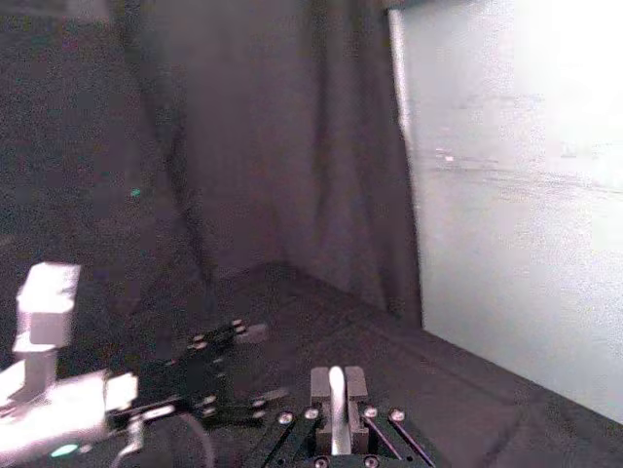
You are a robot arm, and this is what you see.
pixel (465, 137) or pixel (402, 371) farther away: Pixel (465, 137).
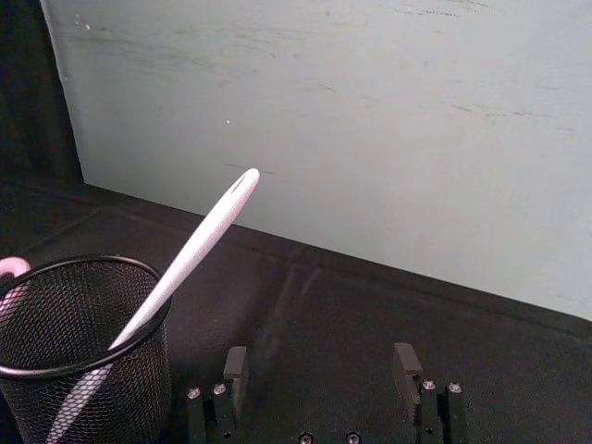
pixel (49, 54) or pixel (150, 207) farther away: Pixel (49, 54).
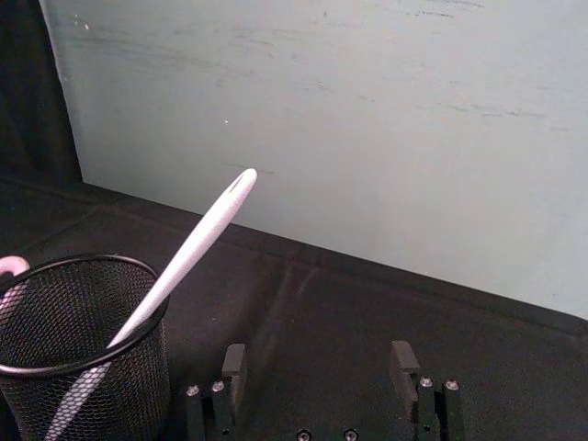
pixel (429, 70) or pixel (120, 165) farther away: Pixel (120, 165).
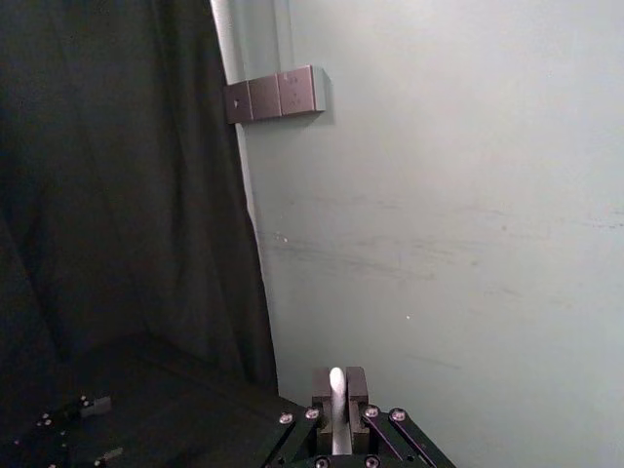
pixel (268, 333) or pixel (488, 443) farther away: Pixel (268, 333).
